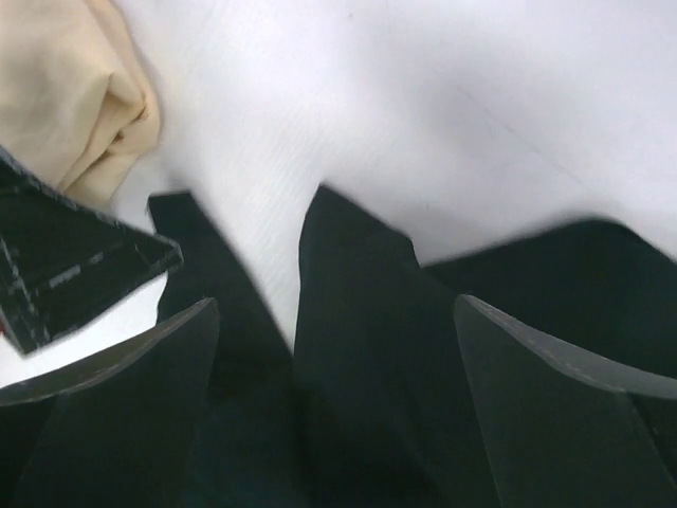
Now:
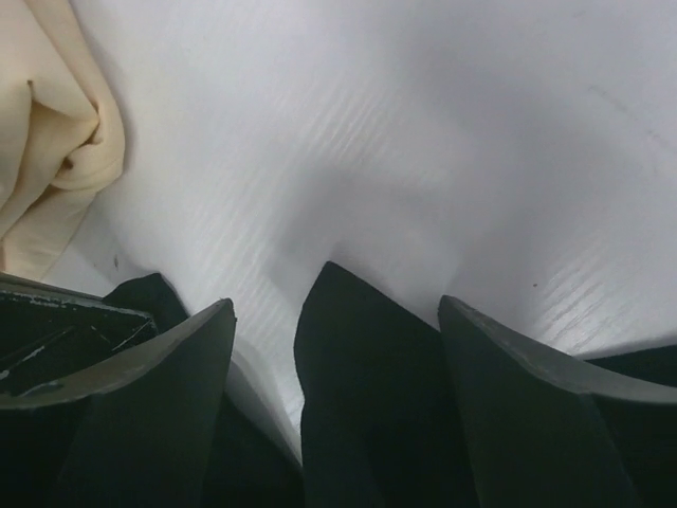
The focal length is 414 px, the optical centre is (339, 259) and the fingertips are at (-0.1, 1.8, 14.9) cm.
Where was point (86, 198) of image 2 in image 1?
[130, 160]
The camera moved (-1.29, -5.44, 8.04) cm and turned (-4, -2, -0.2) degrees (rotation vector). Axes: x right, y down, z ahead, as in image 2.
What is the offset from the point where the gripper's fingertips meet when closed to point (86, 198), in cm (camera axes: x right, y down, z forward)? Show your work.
Same point in image 1: (130, 160)
Lens distortion: small
Without the rotation = (130, 160) rotated by (4, 2, 0.2) degrees = (144, 130)
Disparity in y = 130 - 198 = -68 px
Pixels from centre = 130 - 259 = -129 px
Depth = (focal length · move down - pixels from centre · move ahead) / disparity = (414 · (-5.44) - (-129) · 8.04) / (-68) = (-2252.16 - (-1037.16)) / (-68) = -1215 / (-68) = 17.9 cm
Right of the camera = (x - centre x) · depth / focal length = (86 - 339) · 17.9 / 414 = -10.9 cm
Down from the camera = (y - centre y) · depth / focal length = (198 - 259) · 17.9 / 414 = -2.6 cm
Offset = (right, down, depth) - fingertips = (-10.9, -2.6, 17.9) - (-0.1, 1.8, 14.9) = (-10.8, -4.4, 3.0) cm
Between the fingers? no
